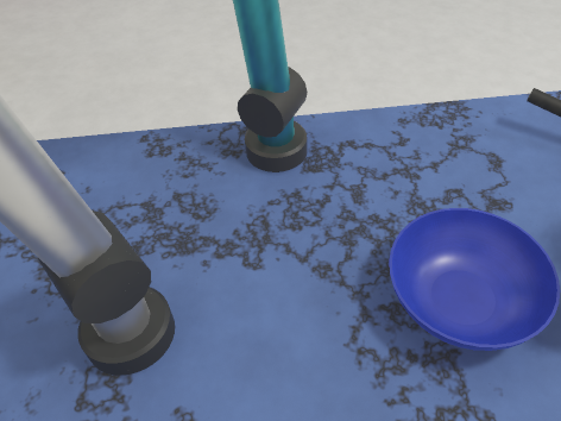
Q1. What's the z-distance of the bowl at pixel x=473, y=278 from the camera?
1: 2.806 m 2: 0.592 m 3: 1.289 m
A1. 2

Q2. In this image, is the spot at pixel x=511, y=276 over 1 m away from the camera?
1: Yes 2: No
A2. 2

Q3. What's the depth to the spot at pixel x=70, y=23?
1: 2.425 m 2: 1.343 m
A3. 1

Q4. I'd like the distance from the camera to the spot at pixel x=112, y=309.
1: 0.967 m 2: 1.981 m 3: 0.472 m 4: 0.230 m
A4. 3

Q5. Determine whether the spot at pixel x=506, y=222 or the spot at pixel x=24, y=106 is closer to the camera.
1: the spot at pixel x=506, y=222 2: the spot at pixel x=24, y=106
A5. 1

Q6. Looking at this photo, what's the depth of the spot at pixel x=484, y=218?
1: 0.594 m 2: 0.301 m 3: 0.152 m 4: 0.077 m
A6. 1

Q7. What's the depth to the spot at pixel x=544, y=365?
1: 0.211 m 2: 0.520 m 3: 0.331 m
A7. 2

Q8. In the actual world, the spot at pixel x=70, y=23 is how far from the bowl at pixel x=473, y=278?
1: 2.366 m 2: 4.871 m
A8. 1

